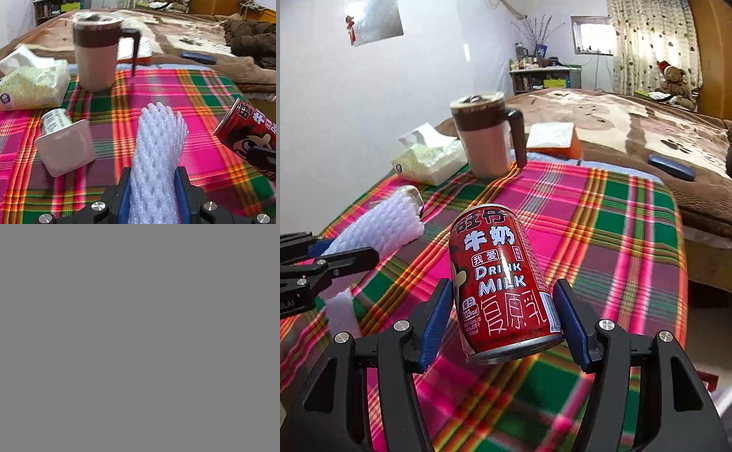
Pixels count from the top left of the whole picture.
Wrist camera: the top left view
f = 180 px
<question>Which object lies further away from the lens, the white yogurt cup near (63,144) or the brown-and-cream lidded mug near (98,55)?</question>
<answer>The brown-and-cream lidded mug</answer>
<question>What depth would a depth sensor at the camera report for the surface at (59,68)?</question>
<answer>Roughly 292 mm</answer>
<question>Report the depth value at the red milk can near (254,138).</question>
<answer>Roughly 134 mm</answer>
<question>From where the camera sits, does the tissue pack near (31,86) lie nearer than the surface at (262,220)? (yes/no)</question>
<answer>No</answer>
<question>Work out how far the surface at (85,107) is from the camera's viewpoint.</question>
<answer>Roughly 290 mm</answer>
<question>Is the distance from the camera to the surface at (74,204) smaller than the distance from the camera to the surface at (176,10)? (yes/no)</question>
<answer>Yes</answer>
